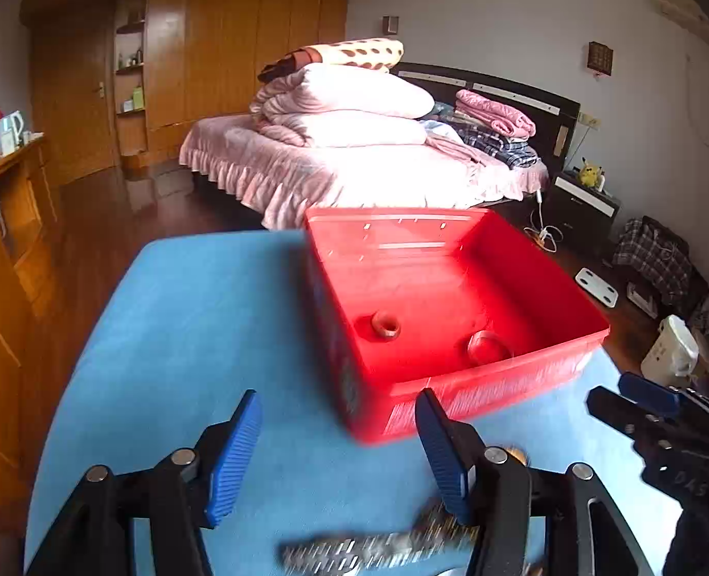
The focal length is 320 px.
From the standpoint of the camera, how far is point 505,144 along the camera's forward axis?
1456mm

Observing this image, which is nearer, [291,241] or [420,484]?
[420,484]

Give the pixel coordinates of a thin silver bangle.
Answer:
(489, 346)

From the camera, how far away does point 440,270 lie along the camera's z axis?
1.239ft

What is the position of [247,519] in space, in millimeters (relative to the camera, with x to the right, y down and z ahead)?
(-63, 137, 142)

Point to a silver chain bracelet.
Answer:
[369,554]

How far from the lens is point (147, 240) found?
1405 mm

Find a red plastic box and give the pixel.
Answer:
(590, 328)

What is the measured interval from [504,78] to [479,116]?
3.411 ft

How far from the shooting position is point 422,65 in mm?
2437

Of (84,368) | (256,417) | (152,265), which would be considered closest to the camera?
(256,417)

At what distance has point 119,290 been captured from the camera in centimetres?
28.6

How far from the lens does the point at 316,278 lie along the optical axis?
26.7 centimetres

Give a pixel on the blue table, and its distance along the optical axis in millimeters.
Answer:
[195, 333], 255 millimeters

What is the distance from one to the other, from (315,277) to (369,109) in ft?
3.450

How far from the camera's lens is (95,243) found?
4.418ft

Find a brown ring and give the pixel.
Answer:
(385, 324)

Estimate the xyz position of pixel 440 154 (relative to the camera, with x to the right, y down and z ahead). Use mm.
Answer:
(381, -595, 1273)

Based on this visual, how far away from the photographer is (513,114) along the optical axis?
4.479 feet

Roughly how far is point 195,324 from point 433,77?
307.3cm

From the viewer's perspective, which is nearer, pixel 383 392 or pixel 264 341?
pixel 383 392

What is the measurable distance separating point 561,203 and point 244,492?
89.13 inches
